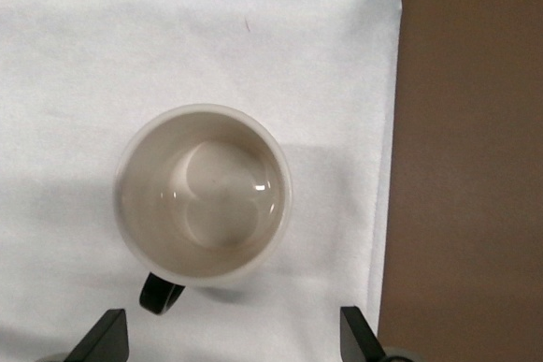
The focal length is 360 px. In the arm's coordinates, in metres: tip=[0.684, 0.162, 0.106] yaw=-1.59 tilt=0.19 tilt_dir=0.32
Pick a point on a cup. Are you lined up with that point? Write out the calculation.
Cup: at (203, 186)
Where the gripper would land: (251, 270)
Gap right in the image ≈ -0.036 m
Gap up in the image ≈ 0.063 m
Image right, in the arm's axes = (cos(yaw), sin(yaw)) = (cos(-1.59), sin(-1.59)) = (-0.019, -1.000)
Image up, in the arm's axes = (-sin(yaw), cos(yaw)) = (1.000, -0.019)
Move = gap right × image right + gap up × image up = -0.036 × (-0.019, -1.000) + 0.063 × (1.000, -0.019) = (0.064, 0.035) m
New position = tip + move = (0.684, 0.162) + (0.064, 0.035) = (0.748, 0.197) m
Distance to move = √(0.064² + 0.035²) = 0.073 m
Lined up (within 0.02 m)? 0.073 ≥ 0.02, so no
